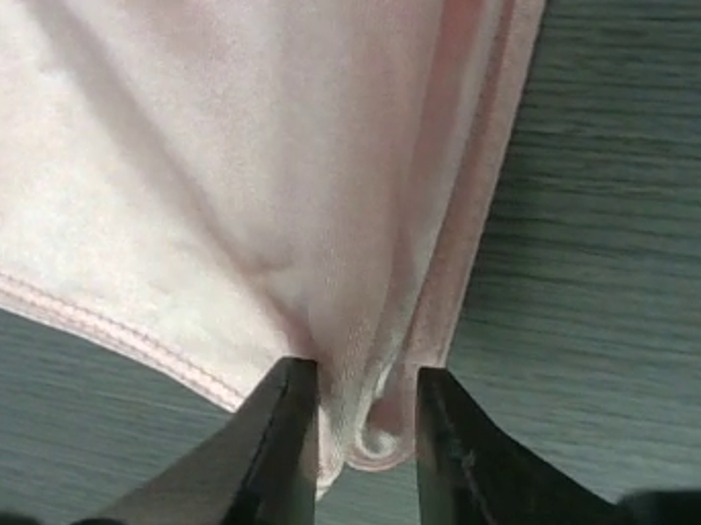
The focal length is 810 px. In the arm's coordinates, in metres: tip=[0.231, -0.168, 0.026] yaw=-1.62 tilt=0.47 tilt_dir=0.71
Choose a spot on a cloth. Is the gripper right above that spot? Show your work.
Cloth: pixel (150, 72)
Spot straight below the gripper: (379, 358)
Error right in the image ~ -0.047 m
Error up in the image ~ 0.050 m
Image right, in the arm's axes = (cos(yaw), sin(yaw)) = (cos(-1.62), sin(-1.62)) = (-0.049, -0.999)
Image up, in the arm's axes = (-sin(yaw), cos(yaw)) = (0.999, -0.049)
Move = error right * image right + error up * image up = -0.047 * (-0.049, -0.999) + 0.050 * (0.999, -0.049) = (0.052, 0.045) m
New position = tip + move = (0.231, -0.168) + (0.052, 0.045) = (0.283, -0.123) m
Length of the move = sqrt(0.052**2 + 0.045**2) = 0.069 m
Lined up (within 0.02 m)? 0.069 >= 0.02, so no
